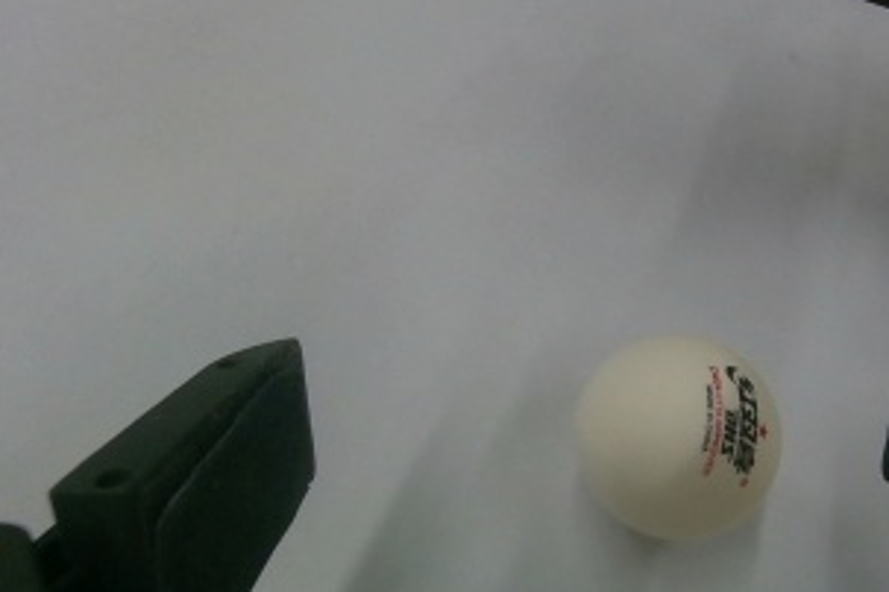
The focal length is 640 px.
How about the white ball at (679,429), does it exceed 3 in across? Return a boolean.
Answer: False
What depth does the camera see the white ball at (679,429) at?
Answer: About 4.3 in.
